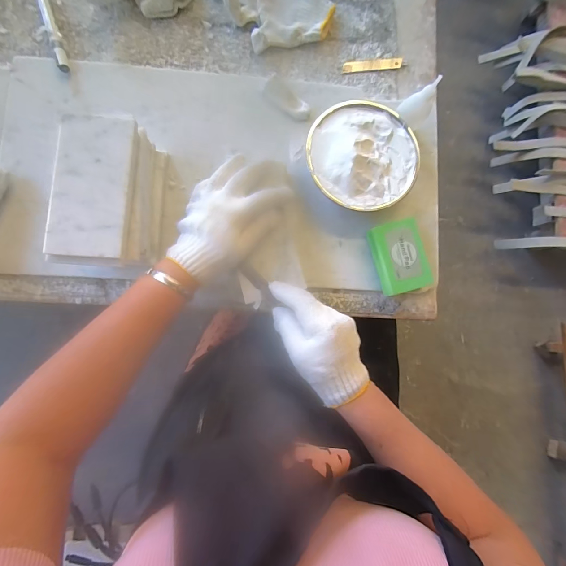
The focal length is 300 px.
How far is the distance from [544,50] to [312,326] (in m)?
1.637

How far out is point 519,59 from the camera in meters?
1.170

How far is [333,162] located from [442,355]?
1248mm

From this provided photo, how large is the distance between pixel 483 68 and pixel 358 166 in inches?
52.77

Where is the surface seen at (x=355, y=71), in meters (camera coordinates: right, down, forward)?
(0.109, -0.319, 0.457)

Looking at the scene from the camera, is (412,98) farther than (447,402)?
No

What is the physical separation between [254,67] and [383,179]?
26.0 centimetres

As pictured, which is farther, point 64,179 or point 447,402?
point 447,402

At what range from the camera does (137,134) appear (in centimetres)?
33.2

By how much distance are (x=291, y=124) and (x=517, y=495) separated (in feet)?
5.600

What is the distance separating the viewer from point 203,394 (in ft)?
1.401

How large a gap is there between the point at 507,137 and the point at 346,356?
1.458 metres

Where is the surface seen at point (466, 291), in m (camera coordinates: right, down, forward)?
(0.836, 0.040, 1.380)

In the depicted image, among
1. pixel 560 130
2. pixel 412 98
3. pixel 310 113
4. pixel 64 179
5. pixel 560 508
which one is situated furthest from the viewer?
pixel 560 508

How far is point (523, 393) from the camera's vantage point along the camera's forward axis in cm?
129.0

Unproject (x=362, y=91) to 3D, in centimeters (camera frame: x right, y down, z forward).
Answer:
(12.0, -28.9, 45.8)

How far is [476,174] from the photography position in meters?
1.341

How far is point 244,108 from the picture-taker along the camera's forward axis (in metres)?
0.435

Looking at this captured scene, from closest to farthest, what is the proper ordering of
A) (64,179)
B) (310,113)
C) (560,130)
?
(64,179) < (310,113) < (560,130)

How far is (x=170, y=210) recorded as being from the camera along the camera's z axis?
1.362 ft

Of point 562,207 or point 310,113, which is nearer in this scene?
point 310,113

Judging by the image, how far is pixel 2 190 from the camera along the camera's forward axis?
38.8 cm

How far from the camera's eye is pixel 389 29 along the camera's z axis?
1.547 feet
